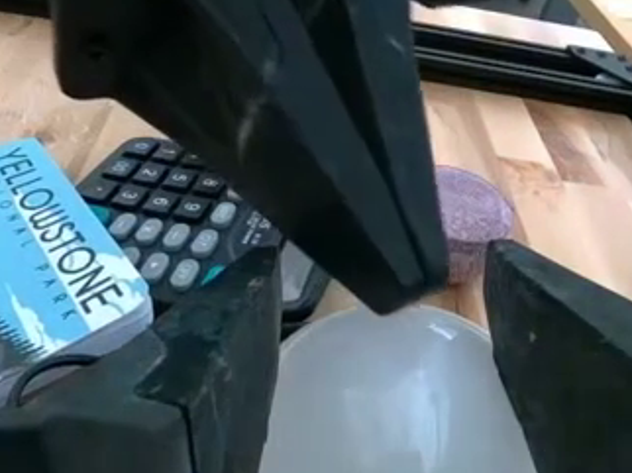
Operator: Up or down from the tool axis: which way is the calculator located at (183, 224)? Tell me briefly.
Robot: Shift down.
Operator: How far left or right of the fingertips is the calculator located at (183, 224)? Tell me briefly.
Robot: Best guess: 6.5 cm to the left.
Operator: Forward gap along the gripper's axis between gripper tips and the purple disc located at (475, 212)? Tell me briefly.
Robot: 18.0 cm or so.
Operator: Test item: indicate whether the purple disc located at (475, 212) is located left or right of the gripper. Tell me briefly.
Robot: The purple disc located at (475, 212)? right.
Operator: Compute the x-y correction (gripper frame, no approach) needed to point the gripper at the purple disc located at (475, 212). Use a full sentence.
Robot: It's 6.1 cm to the right and 6.5 cm down in the gripper's frame.
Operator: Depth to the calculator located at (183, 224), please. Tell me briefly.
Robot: 25.0 cm or so.
